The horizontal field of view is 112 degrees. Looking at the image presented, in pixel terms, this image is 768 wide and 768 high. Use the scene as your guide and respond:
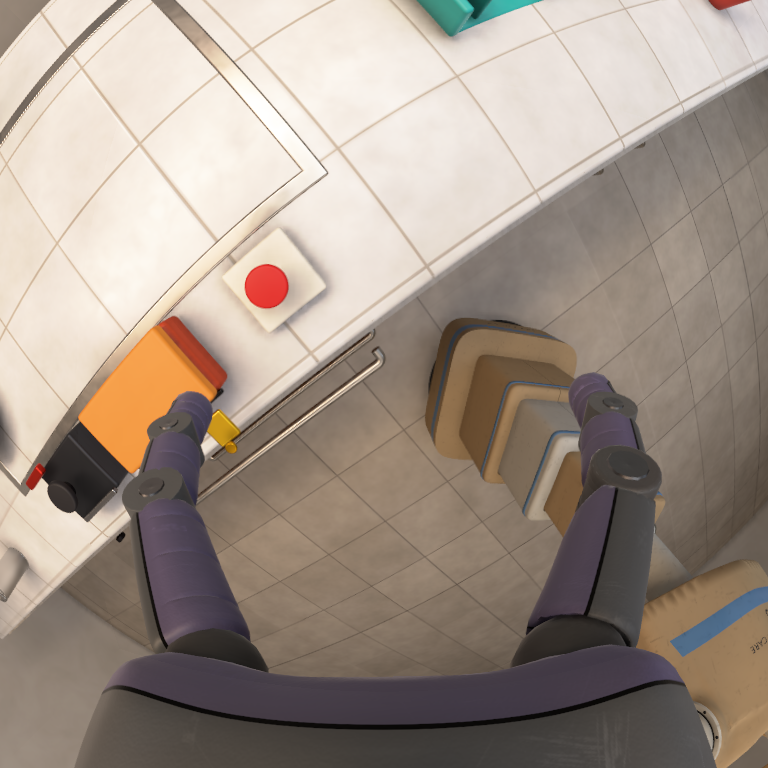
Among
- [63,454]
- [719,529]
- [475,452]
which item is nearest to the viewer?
[63,454]

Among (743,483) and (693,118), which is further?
(743,483)

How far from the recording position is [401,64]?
1.185 feet

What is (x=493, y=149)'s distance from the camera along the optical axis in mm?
413

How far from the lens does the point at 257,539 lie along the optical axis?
1.733m

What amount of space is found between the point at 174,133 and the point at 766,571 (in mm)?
4553

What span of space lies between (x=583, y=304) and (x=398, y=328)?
794mm

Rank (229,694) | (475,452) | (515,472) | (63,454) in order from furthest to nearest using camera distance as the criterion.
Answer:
(475,452) > (515,472) > (63,454) > (229,694)

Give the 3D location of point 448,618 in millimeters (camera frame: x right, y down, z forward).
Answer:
(410, 1489, 2159)

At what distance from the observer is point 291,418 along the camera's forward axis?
151.3cm

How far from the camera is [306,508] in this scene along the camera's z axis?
1.688 meters

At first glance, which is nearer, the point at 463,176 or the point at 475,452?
the point at 463,176

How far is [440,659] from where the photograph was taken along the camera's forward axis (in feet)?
7.819

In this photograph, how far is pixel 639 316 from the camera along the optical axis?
1.524m

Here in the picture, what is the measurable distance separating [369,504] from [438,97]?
1.610 m

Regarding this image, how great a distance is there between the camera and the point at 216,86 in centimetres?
34.4

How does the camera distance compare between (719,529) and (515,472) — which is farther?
(719,529)

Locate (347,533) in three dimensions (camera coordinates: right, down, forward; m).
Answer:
(-0.174, 0.713, 1.771)

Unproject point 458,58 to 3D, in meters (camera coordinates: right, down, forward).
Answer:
(0.092, -0.404, 0.362)

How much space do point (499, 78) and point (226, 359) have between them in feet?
1.668

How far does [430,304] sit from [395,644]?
2.191 metres

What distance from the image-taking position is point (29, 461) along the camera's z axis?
491 mm

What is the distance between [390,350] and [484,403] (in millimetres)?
432
